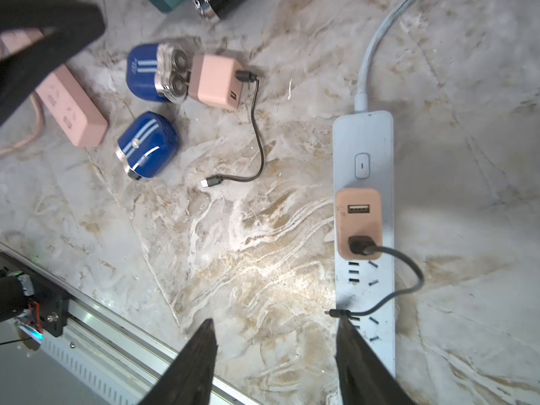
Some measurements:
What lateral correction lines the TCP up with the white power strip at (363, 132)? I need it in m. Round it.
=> right by 0.06 m
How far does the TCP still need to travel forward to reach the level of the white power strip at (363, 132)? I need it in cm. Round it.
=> 11 cm
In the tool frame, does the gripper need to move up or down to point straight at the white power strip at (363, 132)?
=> up
